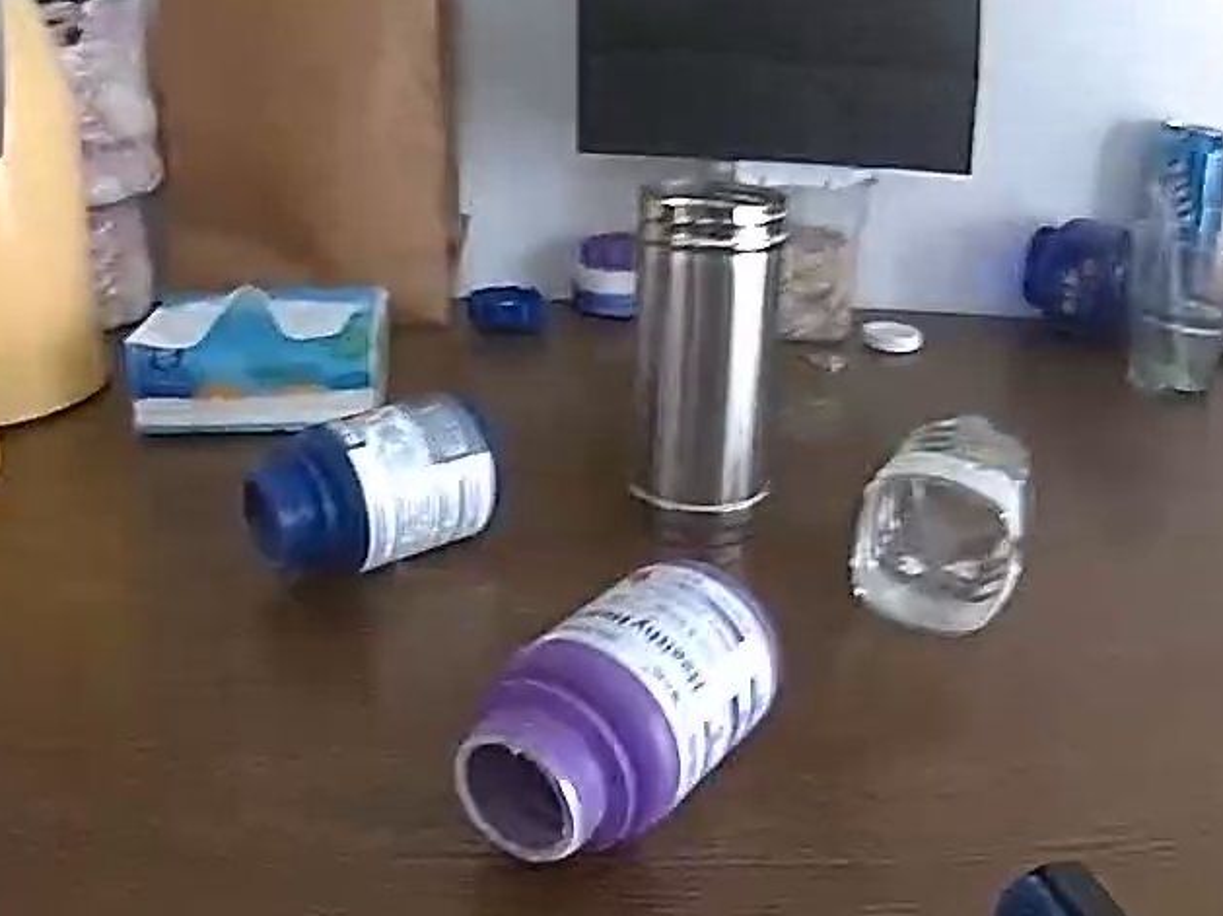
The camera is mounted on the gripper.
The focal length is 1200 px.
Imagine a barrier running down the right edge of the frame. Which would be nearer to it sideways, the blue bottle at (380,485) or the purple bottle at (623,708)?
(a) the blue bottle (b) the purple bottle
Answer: b
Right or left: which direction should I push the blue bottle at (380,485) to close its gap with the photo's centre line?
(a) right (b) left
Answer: a
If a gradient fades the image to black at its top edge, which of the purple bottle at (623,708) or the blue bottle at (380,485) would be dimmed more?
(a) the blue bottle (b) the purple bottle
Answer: a
